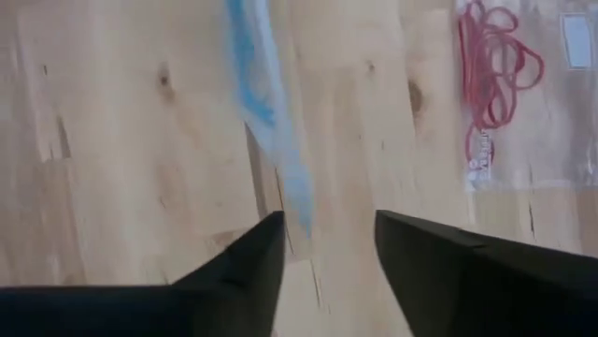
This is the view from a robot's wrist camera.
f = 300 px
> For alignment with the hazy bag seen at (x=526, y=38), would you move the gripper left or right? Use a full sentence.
Compared with the jaws, the hazy bag seen at (x=526, y=38) is off to the right.
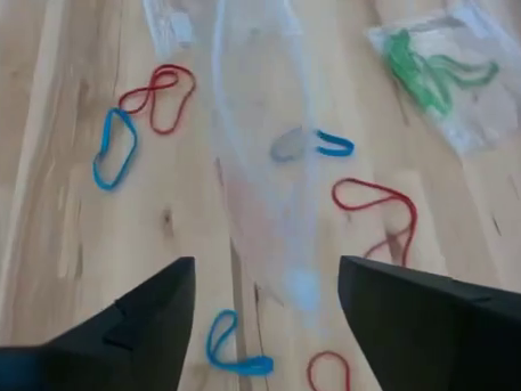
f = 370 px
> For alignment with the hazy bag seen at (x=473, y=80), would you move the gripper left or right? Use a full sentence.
Compared with the jaws, the hazy bag seen at (x=473, y=80) is off to the right.
